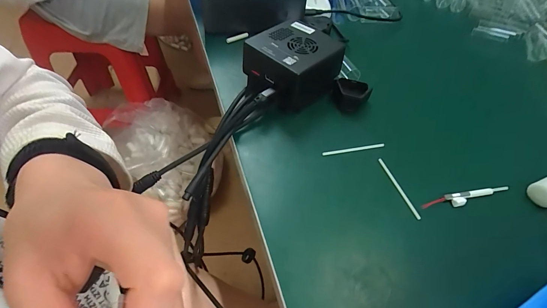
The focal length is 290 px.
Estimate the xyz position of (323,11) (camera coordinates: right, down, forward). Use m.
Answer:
(0.068, -0.191, 0.393)

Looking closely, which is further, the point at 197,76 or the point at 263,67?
the point at 197,76

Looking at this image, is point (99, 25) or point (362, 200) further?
point (99, 25)

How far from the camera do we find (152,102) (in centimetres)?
92.0

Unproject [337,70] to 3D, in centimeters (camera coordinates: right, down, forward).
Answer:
(6.8, -8.9, 30.9)

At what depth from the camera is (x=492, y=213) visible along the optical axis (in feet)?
0.776

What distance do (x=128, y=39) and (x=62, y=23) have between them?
15.9cm

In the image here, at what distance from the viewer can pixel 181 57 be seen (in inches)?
61.28

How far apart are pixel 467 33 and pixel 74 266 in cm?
54.2

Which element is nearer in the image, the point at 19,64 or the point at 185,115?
the point at 19,64

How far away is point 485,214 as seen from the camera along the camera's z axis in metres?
0.236

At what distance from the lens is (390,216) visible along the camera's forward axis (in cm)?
23.3

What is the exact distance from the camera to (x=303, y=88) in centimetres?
28.3

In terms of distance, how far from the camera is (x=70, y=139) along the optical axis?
0.197 m

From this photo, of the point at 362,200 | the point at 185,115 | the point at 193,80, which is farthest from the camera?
the point at 193,80

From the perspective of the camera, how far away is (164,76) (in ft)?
4.140

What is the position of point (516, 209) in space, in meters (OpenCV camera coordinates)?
(0.200, 0.045, 0.240)

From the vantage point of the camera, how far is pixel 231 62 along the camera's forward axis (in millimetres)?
364

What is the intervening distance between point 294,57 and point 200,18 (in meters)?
0.176

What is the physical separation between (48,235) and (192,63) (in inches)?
61.13

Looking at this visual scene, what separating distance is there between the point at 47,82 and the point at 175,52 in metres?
1.406

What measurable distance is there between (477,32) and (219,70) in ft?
1.256

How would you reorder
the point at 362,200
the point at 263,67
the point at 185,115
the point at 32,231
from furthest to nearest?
the point at 185,115 → the point at 263,67 → the point at 362,200 → the point at 32,231
